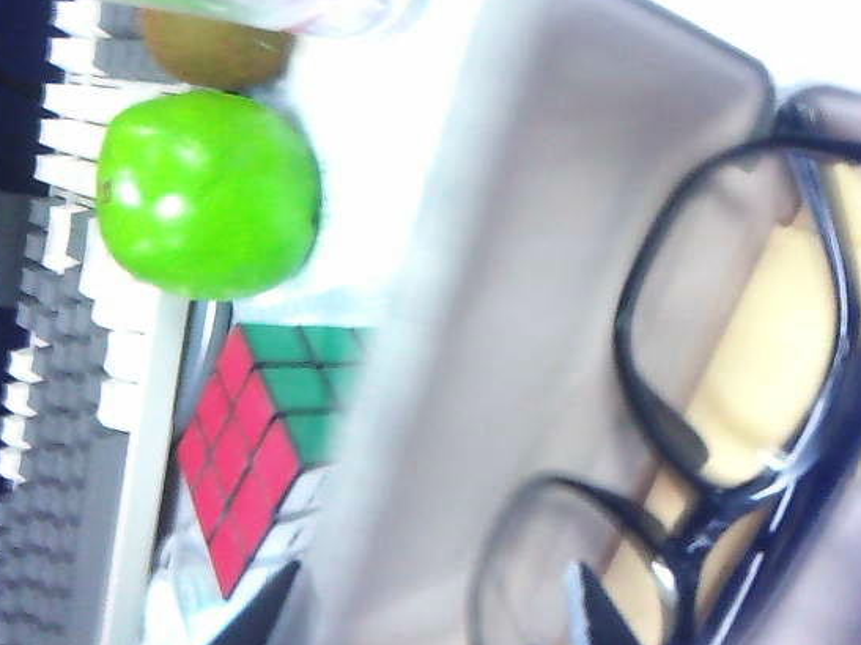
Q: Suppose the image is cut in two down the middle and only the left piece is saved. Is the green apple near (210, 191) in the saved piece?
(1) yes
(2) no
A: (1) yes
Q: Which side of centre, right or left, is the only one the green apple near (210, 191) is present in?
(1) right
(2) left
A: (2) left
